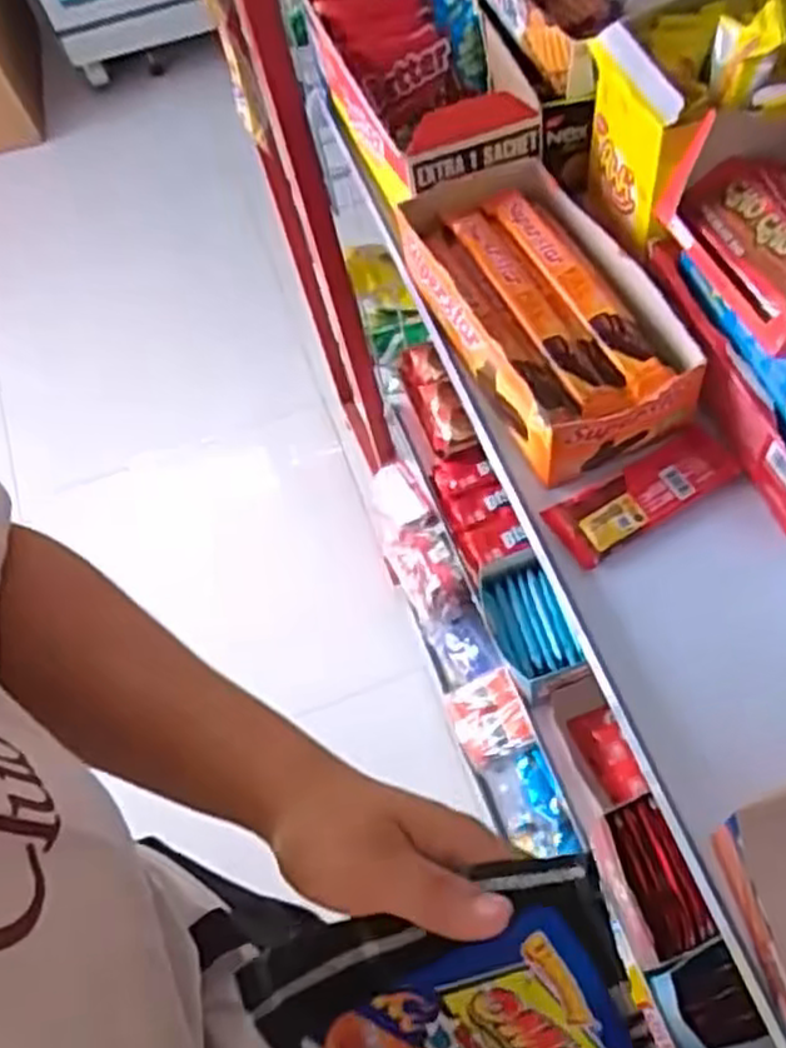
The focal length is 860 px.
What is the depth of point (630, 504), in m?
0.526
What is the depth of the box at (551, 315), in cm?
56.0
